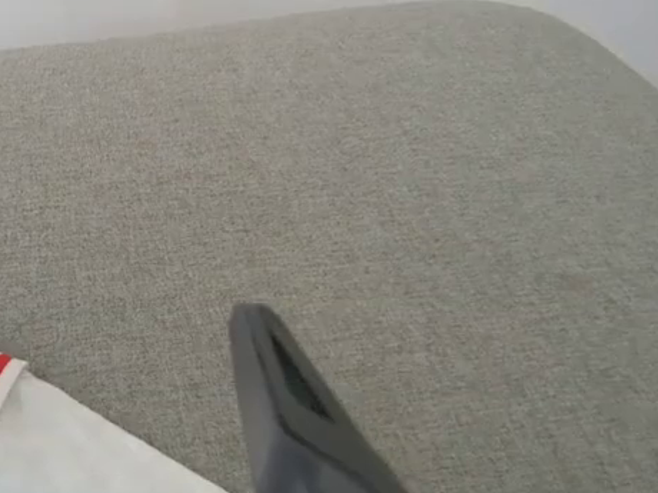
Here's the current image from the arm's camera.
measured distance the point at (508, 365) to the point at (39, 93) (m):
0.250
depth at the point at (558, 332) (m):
0.280
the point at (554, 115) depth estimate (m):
0.389
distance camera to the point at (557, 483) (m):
0.238
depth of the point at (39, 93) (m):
0.347
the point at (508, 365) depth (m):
0.265
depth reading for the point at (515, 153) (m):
0.356
